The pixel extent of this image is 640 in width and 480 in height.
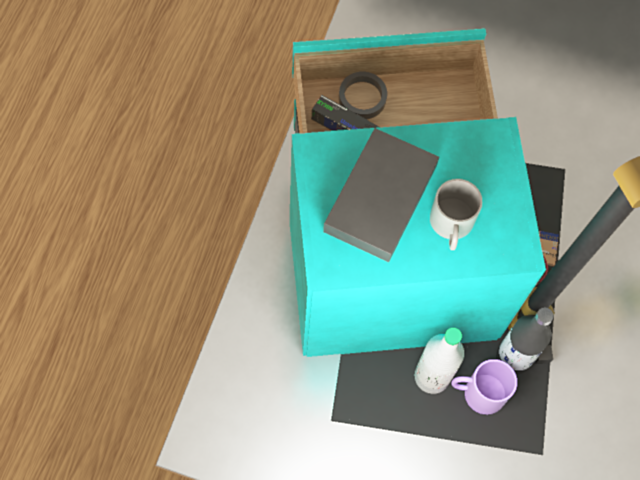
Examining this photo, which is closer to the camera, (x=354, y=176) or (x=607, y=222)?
(x=607, y=222)

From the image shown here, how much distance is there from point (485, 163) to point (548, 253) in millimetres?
455

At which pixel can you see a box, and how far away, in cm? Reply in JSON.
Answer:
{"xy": [381, 195], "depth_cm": 196.6}

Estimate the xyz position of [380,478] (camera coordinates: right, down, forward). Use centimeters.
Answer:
(12.4, 48.9, 225.5)

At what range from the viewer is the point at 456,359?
2.135 m

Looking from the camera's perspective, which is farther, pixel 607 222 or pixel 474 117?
pixel 474 117

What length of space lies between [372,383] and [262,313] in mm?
281

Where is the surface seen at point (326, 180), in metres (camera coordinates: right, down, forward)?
(0.012, -0.109, 2.020)

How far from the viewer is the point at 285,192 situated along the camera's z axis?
248.2 cm

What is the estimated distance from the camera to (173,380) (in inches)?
120.80

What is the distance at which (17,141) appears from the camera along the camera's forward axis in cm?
332.1

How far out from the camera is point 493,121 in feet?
6.817

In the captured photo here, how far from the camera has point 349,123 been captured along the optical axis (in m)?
2.167

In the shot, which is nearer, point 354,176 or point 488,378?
point 354,176

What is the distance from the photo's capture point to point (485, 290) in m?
2.037

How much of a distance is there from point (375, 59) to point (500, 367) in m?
0.680

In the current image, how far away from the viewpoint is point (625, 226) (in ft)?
8.142

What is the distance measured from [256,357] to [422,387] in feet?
1.171
